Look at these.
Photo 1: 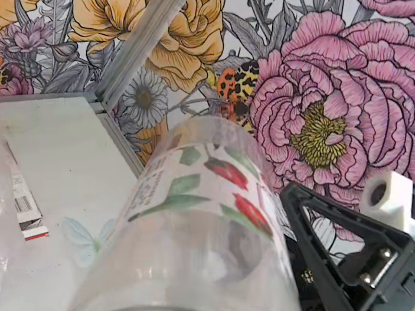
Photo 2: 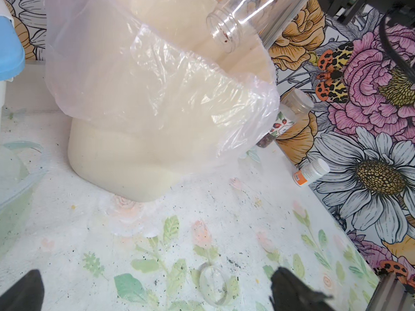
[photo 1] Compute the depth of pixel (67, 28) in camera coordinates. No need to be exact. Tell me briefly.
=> About 27 inches from the camera.
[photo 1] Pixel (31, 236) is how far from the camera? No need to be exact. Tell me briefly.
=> Pixel (31, 236) sits about 20 inches away.
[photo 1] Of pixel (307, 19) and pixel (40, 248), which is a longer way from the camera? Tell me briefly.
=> Pixel (307, 19) is the more distant one.
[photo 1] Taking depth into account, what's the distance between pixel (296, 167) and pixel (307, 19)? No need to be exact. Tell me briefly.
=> They're about 9 inches apart.
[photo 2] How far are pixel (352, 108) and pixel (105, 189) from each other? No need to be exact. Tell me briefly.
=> That's roughly 28 inches.
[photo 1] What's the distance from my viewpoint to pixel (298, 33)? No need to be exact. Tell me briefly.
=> About 27 inches.
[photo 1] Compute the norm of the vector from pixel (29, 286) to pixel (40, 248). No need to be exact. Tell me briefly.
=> ~2 inches
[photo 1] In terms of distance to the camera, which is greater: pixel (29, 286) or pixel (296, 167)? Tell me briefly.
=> It's pixel (296, 167).
